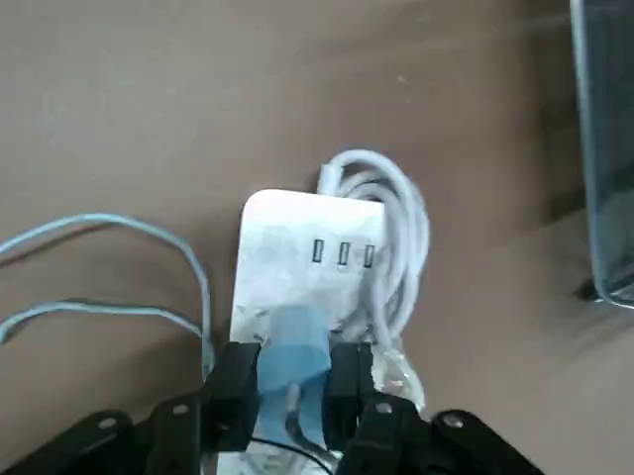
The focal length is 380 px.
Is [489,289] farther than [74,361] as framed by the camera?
Yes

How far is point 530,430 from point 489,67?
30.1 cm

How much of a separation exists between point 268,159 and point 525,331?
0.817ft

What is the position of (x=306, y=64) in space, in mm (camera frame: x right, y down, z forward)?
(-8, -100, 216)

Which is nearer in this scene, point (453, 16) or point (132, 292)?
point (132, 292)

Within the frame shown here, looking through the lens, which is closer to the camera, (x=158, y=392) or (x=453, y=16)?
(x=158, y=392)

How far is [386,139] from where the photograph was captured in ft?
0.790

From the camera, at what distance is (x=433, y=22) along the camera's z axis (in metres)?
0.240

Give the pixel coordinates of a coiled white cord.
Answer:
(406, 247)

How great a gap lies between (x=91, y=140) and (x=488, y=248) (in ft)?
0.862

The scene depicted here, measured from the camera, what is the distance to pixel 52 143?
7.06 inches

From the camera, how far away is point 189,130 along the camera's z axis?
0.200 m

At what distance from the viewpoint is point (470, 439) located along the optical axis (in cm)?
9.1

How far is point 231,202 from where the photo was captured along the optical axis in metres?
0.213

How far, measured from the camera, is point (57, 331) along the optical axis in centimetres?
19.2

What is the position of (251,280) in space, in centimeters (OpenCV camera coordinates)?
(-3.5, 2.0, 19.5)

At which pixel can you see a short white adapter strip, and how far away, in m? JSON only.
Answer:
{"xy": [268, 237], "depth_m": 0.194}

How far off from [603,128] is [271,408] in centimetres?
26.7

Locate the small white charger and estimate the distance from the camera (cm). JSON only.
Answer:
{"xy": [297, 337], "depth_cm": 13.7}

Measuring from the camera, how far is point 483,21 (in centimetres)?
25.3
